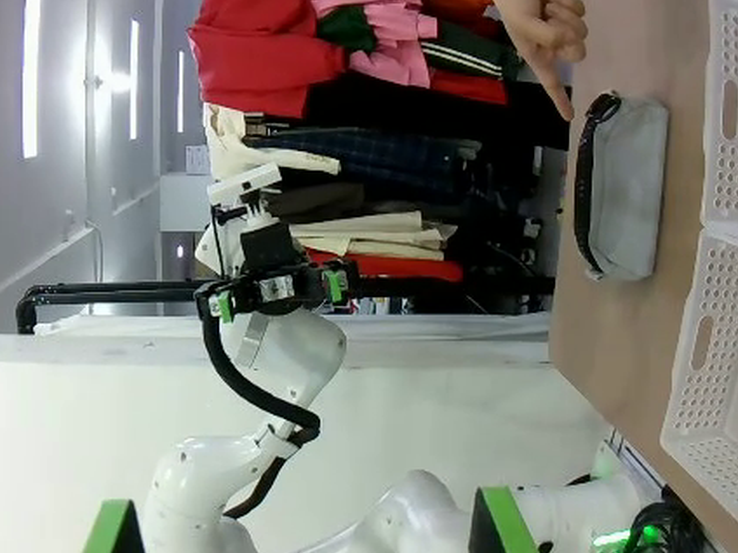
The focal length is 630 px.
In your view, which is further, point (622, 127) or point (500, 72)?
point (500, 72)

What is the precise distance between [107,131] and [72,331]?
266.4cm

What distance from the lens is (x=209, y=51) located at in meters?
1.757

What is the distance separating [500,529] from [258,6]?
180.2cm

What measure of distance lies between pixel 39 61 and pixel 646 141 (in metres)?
3.235

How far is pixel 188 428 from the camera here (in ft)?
5.899

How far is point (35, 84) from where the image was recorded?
2.929 meters

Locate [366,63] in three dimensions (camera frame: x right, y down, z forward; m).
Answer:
(0.001, -0.602, 1.719)

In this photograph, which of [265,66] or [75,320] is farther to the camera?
[75,320]

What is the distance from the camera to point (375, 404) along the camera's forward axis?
72.81 inches

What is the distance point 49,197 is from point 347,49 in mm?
2291

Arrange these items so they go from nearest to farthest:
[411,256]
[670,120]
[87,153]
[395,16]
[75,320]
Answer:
1. [670,120]
2. [395,16]
3. [411,256]
4. [75,320]
5. [87,153]

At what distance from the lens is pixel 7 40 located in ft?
8.311

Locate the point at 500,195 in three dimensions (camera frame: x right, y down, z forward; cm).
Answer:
(67.4, -41.7, 317.9)

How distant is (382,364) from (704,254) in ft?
4.582

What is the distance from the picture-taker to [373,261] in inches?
78.93

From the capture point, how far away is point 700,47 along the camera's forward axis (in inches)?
23.03

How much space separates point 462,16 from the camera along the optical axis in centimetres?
179.5

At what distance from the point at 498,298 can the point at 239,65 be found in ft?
4.876

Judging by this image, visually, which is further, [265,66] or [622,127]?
[265,66]

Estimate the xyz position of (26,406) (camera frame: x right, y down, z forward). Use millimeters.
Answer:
(-1045, 387, 1708)

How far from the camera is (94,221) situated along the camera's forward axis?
160.72 inches

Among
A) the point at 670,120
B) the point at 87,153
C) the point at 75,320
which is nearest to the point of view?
the point at 670,120
